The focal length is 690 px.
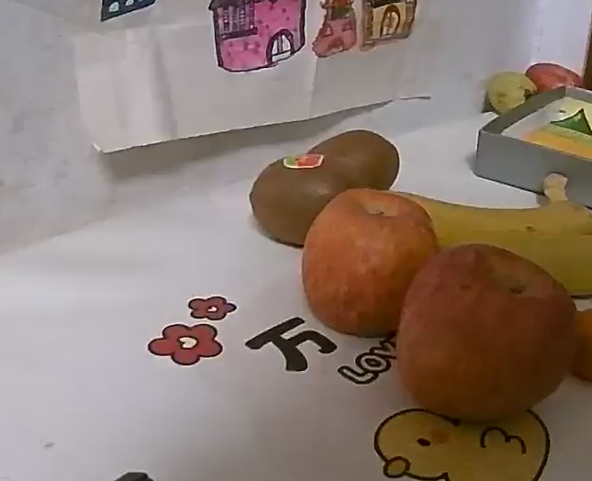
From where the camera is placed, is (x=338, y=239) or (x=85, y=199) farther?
(x=85, y=199)

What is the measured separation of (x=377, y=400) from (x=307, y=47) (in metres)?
0.29

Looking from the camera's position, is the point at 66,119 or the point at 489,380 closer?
the point at 489,380

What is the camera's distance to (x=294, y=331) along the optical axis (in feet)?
0.99

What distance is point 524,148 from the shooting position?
1.575 feet

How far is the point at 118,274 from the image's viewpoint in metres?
0.34

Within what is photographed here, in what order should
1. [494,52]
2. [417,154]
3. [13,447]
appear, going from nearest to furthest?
[13,447], [417,154], [494,52]

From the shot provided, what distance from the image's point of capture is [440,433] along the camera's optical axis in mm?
243

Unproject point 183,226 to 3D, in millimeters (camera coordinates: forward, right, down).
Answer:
(393, -66, -9)

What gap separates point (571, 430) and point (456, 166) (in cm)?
31.3

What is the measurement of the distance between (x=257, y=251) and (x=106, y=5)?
0.533 feet

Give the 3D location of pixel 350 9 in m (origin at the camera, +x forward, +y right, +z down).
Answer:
(0.483, 0.037, -0.171)

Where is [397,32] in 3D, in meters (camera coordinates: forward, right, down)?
(0.544, 0.081, -0.174)

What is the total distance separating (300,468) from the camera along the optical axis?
0.740 ft

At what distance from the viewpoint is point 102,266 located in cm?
34.4

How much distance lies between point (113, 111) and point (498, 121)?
0.32 metres

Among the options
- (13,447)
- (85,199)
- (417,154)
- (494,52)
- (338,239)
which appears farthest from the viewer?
(494,52)

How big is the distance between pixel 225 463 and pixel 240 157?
273 millimetres

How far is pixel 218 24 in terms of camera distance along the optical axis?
412mm

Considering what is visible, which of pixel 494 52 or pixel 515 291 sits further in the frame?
pixel 494 52

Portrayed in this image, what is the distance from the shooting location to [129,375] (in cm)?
26.7

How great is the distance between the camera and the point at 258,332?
30.1 centimetres

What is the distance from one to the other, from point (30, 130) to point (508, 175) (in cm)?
33.7
